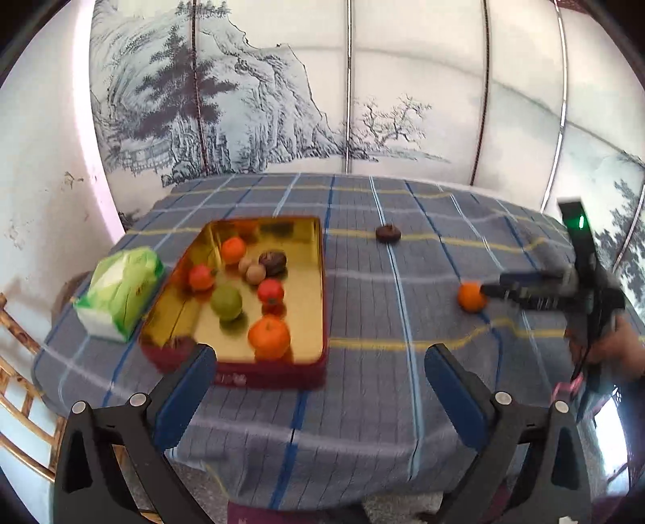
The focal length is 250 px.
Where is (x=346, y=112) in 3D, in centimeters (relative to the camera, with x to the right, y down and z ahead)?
(8.2, -52.3, 68.3)

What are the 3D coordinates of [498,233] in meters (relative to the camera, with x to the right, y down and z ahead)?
(0.383, -0.087, 0.436)

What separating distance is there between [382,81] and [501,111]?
0.469 meters

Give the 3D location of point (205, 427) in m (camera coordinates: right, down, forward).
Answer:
(-0.099, 0.131, 0.166)

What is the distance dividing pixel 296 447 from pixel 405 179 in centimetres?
70.6

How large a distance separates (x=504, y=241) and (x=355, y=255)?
1.110 ft

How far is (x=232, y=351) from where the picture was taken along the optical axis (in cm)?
23.4

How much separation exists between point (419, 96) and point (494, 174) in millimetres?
423

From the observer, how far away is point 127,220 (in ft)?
2.706

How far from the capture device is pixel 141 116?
569 mm

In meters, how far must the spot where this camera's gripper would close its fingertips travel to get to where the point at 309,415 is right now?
0.099

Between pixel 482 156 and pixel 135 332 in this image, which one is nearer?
pixel 135 332

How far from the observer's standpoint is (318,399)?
197 millimetres

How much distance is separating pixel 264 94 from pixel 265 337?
75.0 centimetres

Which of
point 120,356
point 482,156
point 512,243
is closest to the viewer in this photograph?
point 120,356

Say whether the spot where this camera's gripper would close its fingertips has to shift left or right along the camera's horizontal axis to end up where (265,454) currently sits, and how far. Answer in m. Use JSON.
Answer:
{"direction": "left", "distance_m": 0.043}

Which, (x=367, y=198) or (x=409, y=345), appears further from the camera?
(x=367, y=198)

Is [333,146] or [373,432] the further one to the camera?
[333,146]

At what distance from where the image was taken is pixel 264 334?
215mm

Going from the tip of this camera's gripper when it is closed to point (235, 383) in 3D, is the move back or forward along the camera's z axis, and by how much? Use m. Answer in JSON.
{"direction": "forward", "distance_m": 0.062}

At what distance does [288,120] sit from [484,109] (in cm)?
69.8

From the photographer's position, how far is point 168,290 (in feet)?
0.792

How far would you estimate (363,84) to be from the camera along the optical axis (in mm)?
616

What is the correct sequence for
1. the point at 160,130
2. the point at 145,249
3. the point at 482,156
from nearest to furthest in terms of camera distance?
the point at 145,249
the point at 160,130
the point at 482,156

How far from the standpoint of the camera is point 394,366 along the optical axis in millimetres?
223

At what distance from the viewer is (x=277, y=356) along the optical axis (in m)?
0.220

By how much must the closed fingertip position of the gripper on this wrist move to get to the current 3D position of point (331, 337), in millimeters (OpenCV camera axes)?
(11, 31, 121)
